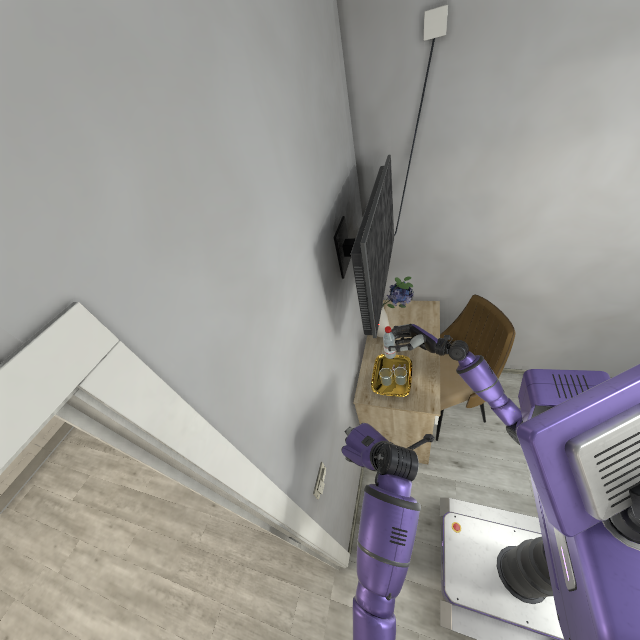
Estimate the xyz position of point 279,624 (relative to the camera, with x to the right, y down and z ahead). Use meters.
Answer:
(-0.227, 1.705, 1.620)

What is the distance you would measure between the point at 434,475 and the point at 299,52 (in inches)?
90.51

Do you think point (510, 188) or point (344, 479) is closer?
point (510, 188)

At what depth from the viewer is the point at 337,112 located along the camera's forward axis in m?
1.179

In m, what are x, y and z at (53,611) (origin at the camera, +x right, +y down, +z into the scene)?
(-1.740, 1.903, 1.888)

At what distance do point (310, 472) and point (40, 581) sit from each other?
2.497 metres

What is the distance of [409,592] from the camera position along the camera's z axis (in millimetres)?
1597

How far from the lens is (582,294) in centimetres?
170.9

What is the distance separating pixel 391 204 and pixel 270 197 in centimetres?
90.3

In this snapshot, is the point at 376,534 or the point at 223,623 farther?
the point at 223,623

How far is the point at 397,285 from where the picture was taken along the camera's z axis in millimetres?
1568

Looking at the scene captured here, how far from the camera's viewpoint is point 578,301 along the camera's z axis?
1.748 m

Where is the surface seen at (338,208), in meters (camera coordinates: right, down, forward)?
(0.080, -0.482, 1.251)

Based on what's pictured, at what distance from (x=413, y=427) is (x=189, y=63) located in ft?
5.729

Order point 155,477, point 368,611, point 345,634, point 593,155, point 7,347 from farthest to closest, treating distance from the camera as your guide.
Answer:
point 155,477, point 345,634, point 593,155, point 368,611, point 7,347

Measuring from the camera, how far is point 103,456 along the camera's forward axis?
2.621m

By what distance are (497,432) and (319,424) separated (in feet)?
5.300

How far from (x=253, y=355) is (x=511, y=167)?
147.7 cm

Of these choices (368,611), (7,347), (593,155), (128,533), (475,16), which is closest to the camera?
(7,347)

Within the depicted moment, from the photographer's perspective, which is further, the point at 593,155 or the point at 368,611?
the point at 593,155

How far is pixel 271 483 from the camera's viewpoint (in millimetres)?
760

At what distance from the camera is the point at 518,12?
1.013m

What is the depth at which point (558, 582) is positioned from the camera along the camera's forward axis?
73.8 cm
